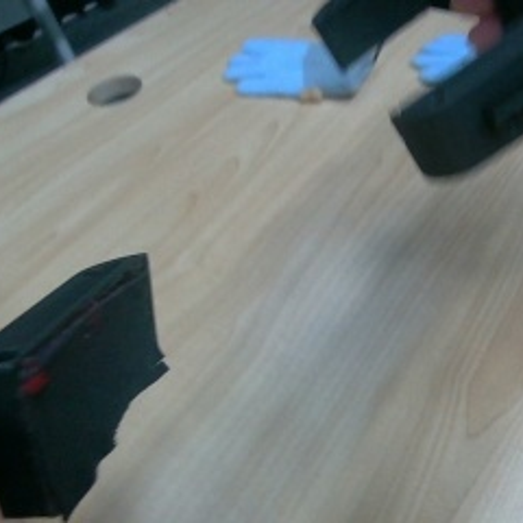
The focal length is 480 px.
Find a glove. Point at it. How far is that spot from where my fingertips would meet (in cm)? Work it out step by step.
Where the fingertips would meet: pixel (367, 293), depth ≈ 11.4 cm
Glove: pixel (284, 68), depth ≈ 40.4 cm
Ahead = object depth - fingertip depth = 40.4 - 11.4 = 29.0 cm
Right of the fingertips ≈ -4.6 cm
Down from the fingertips ≈ -17.3 cm
Straight-line distance = √(ahead² + right² + down²) = √(29.0² + (-4.6)² + (-17.3)²) = 34.1 cm
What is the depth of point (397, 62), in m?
0.414
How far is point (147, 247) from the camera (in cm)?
29.8
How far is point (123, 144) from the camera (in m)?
0.372
